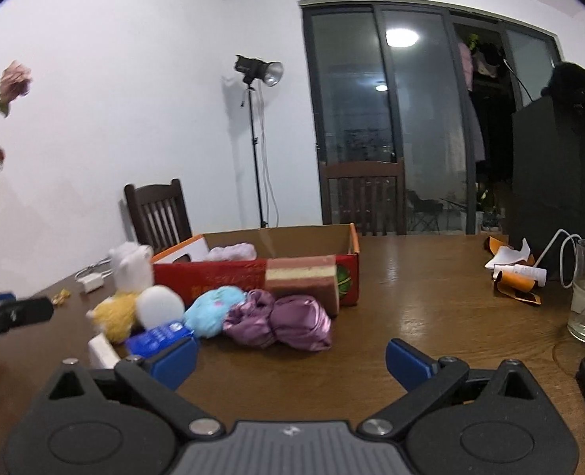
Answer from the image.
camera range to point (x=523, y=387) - 0.06m
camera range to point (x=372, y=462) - 0.04m
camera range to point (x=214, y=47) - 1.75m
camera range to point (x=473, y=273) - 0.44m
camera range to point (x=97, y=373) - 0.07m
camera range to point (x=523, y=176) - 0.49m
